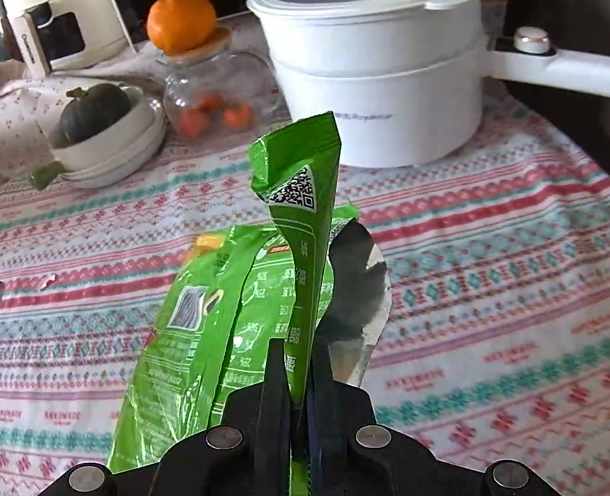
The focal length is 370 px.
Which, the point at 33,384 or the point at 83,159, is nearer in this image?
the point at 33,384

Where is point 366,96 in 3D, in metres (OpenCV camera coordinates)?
(0.052, -0.127, 0.339)

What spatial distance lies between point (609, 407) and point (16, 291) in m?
0.557

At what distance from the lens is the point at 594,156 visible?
0.469 m

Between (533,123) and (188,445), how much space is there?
1.558 feet

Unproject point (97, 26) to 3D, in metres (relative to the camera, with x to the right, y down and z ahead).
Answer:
(-0.338, -0.358, 0.565)

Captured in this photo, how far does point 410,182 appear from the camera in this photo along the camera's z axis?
0.392 meters

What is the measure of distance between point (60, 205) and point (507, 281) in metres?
0.526

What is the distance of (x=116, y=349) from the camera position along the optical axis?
32.7 centimetres

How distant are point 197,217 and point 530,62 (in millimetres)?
358

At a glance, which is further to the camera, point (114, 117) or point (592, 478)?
point (114, 117)

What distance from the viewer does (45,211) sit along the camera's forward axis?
1.632ft

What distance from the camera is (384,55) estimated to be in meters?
0.307

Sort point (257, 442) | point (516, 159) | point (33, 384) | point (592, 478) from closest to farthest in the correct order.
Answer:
point (257, 442), point (592, 478), point (33, 384), point (516, 159)

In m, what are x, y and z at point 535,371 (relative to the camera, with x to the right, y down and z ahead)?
(0.154, 0.084, 0.247)

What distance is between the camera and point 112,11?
1.853ft

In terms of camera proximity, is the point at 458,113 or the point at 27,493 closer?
the point at 27,493

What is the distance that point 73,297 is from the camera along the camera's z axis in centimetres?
37.8

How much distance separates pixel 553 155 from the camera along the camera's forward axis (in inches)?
14.64

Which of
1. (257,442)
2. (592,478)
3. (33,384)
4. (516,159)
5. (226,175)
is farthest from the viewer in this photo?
(226,175)

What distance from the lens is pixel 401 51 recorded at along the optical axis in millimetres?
304

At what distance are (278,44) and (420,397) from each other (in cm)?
31.2

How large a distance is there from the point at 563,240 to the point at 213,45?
405mm
